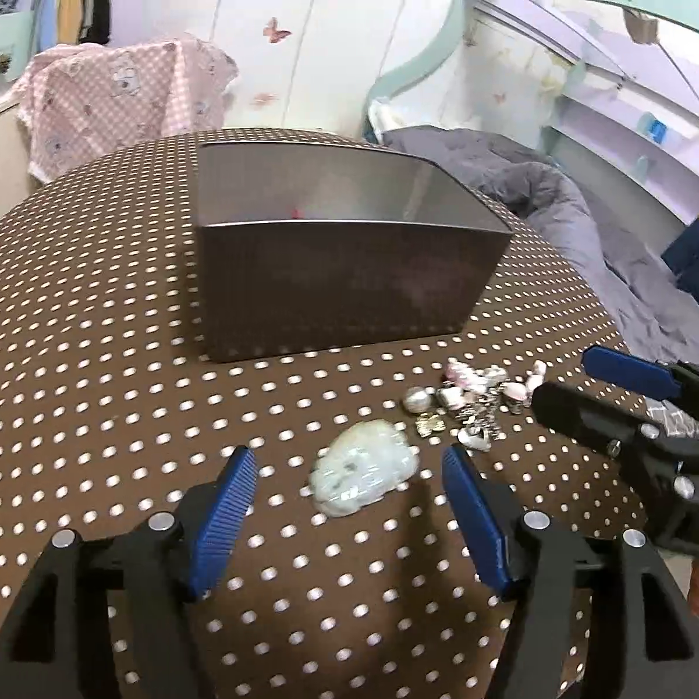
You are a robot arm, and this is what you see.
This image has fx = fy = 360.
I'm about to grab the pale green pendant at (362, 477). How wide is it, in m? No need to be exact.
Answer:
Best guess: 0.03 metres.
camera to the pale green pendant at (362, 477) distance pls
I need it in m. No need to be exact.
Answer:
Roughly 0.12 metres.
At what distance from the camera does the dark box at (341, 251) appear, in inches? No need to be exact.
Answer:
Around 5 inches.
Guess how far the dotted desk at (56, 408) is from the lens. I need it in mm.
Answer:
It's roughly 114 millimetres from the lens.
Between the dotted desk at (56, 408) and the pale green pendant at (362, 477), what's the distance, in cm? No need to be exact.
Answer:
Around 13 centimetres.
